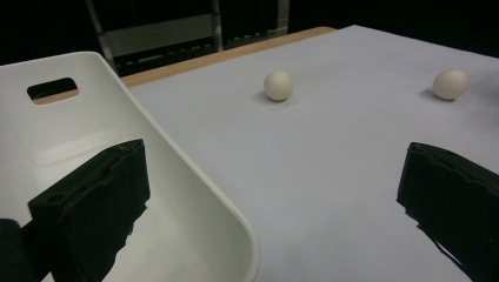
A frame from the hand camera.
1. Depth estimate for the small white ball at (278, 85), please. Use cm. Digits only.
34.0
2. Could you tell me the width of the small white ball at (278, 85) (cm)? Digits only.
3.8
